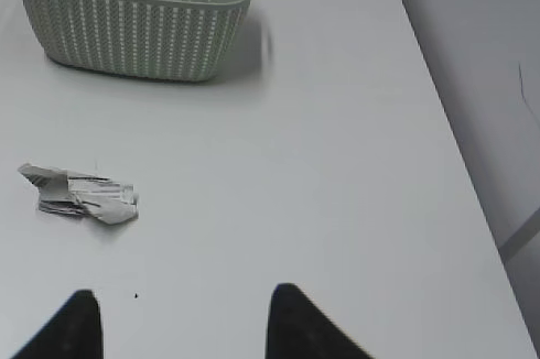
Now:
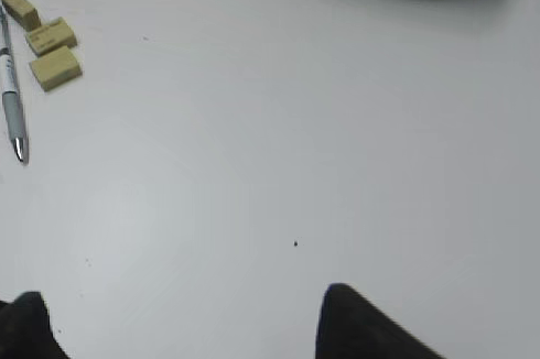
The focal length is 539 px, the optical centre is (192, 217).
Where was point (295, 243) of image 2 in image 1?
[135, 296]
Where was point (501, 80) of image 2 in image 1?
[273, 135]
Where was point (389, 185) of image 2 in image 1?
[206, 228]
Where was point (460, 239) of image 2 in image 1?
[272, 259]
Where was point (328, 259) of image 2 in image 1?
[168, 299]
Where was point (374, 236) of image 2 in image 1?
[203, 271]
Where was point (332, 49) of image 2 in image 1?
[135, 131]
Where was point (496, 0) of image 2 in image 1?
[255, 80]
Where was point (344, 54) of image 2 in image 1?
[146, 134]
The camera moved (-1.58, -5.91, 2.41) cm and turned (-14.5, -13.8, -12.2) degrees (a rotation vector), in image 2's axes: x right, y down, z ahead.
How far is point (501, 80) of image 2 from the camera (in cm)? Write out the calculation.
Same point in image 1: (273, 135)
Lens distortion: small
With the camera's turn undone = (273, 135) rotated by (14.5, 13.8, 12.2) degrees = (459, 12)
Parallax in y = 12 − 80 = -68 px
Pixels from centre = 12 − 217 = -205 px
Depth = (focal length × move down − pixels from centre × move ahead) / parallax = (539 × (-5.91) − (-205) × 2.41) / (-68) = (-3185.49 − (-494.05)) / (-68) = -2691.44 / (-68) = 39.6 cm
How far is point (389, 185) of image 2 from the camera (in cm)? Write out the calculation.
Same point in image 1: (206, 228)
Lens distortion: small
With the camera's turn undone = (206, 228) rotated by (14.5, 13.8, 12.2) degrees = (354, 105)
Parallax in y = 105 − 185 = -80 px
Pixels from centre = 105 − 217 = -112 px
Depth = (focal length × move down − pixels from centre × move ahead) / parallax = (539 × (-5.91) − (-112) × 2.41) / (-80) = (-3185.49 − (-269.92)) / (-80) = -2915.57 / (-80) = 36.4 cm
